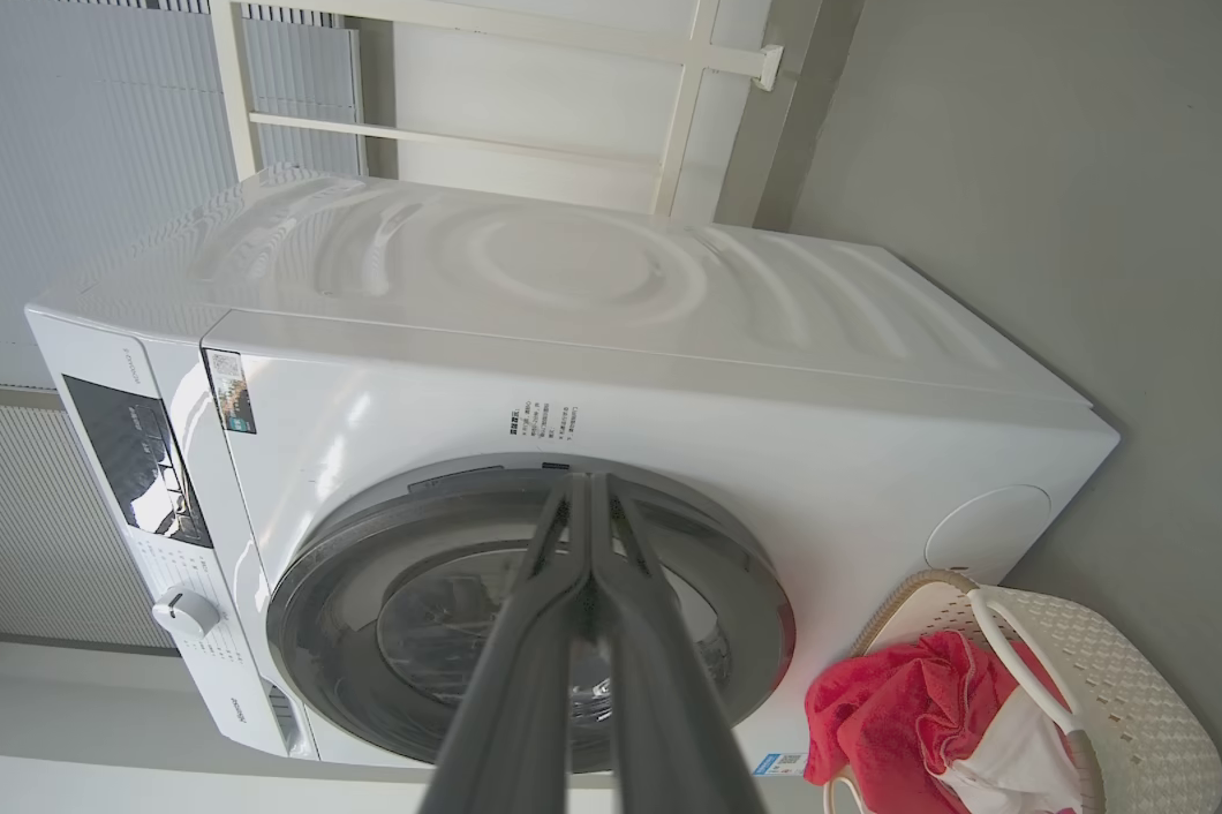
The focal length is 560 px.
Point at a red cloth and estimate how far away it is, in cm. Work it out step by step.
Location: (903, 702)
Endpoints: (813, 683), (976, 746)
Size in the image = sqrt((976 - 813)^2 + (746 - 683)^2) = 175 px
Actual size: about 15.7 cm
Depth = focal length * actual size / size in the image = 560 * 15.7 / 175 = 50.2 cm
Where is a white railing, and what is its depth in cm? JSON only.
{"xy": [688, 51], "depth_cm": 108.9}
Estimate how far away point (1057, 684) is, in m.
0.368
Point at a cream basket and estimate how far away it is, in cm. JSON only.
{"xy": [1144, 752], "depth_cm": 34.0}
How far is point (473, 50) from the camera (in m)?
1.113
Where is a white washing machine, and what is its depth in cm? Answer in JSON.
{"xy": [375, 348], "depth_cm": 40.4}
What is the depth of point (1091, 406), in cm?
47.0
